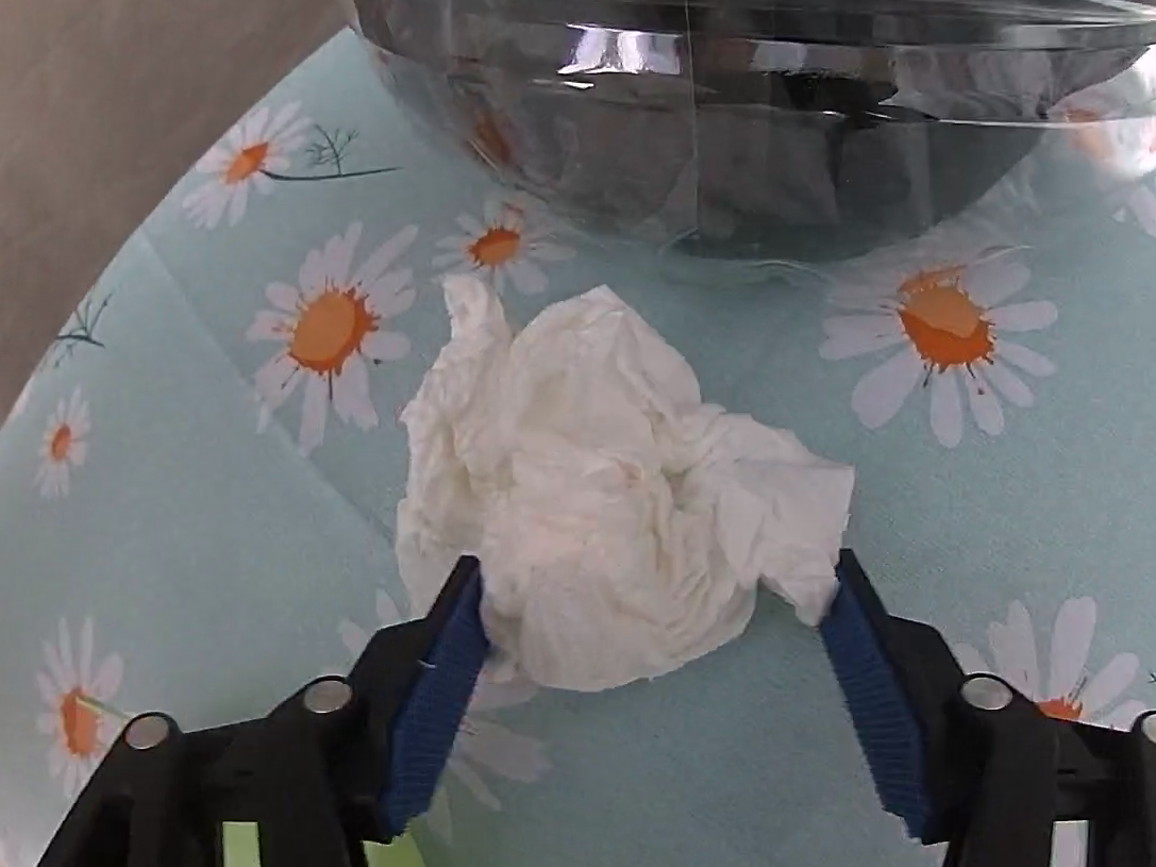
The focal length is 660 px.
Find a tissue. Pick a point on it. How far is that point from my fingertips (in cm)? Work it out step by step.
Where the fingertips would meet: pixel (651, 585), depth ≈ 12.9 cm
Tissue: pixel (622, 511), depth ≈ 10.2 cm
Forward = object depth − fingertip depth = 10.2 − 12.9 = -2.7 cm
Right of the fingertips ≈ -0.5 cm
Down from the fingertips ≈ -2.0 cm
Straight-line distance = √(forward² + right² + down²) = √((-2.7)² + (-0.5)² + (-2.0)²) = 3.4 cm
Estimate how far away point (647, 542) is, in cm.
10.2
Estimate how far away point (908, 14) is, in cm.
6.3
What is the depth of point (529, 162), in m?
0.105
